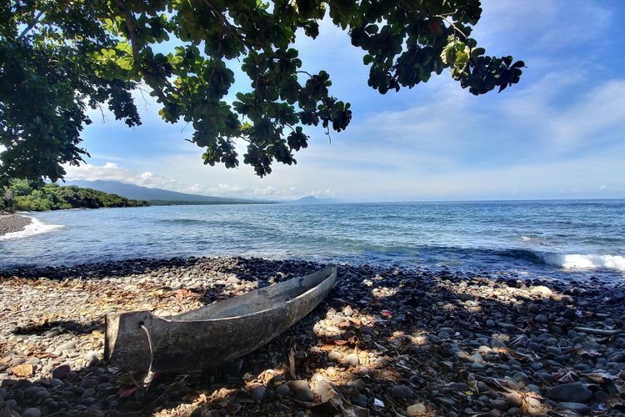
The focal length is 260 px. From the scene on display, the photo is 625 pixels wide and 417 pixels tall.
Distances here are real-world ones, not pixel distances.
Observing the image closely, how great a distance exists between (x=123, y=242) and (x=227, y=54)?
1917 cm

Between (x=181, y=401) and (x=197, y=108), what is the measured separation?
4114 millimetres

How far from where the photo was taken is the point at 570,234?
65.6ft

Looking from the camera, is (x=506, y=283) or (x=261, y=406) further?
(x=506, y=283)

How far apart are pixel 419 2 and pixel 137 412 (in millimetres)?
5377

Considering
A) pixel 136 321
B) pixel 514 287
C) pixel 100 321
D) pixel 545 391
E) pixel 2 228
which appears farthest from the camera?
pixel 2 228

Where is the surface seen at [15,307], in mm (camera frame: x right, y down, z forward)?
(-6720, 2234, 5984)

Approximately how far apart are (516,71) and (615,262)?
1428 centimetres

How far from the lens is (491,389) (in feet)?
10.5

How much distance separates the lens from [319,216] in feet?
164

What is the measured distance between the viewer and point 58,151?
7.19 meters

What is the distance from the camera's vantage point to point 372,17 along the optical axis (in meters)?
3.13

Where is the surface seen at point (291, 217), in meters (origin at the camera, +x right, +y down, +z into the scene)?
(-3.94, 1.62, 49.09)

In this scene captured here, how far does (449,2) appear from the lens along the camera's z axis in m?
3.16

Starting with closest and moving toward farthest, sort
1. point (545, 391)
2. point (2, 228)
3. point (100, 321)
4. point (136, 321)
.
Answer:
1. point (136, 321)
2. point (545, 391)
3. point (100, 321)
4. point (2, 228)

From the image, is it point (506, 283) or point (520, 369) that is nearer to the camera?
point (520, 369)

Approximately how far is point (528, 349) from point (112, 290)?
378 inches

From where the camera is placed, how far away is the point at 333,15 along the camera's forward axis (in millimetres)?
2893

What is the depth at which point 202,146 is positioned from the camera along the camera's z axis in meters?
4.84

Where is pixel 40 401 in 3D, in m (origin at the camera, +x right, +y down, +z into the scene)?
(-2.94, 2.08, 2.86)

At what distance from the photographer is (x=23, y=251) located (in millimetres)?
14656

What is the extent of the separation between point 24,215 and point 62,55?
4713 centimetres

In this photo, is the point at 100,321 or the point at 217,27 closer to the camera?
the point at 217,27
